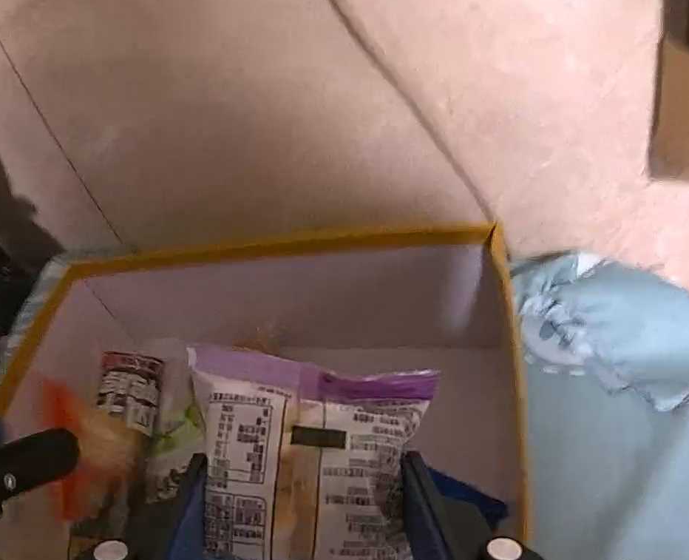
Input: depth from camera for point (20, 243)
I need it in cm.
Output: I'd estimate 43.8 centimeters.
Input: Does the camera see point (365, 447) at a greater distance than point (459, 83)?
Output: nope
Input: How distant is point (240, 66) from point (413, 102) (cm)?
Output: About 11.9 centimeters, straight-line.
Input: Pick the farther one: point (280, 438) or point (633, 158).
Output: I think point (633, 158).
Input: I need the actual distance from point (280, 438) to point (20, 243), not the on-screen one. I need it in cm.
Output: About 49.5 centimeters.
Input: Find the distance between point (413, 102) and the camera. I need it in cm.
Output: That's 29.1 centimeters.
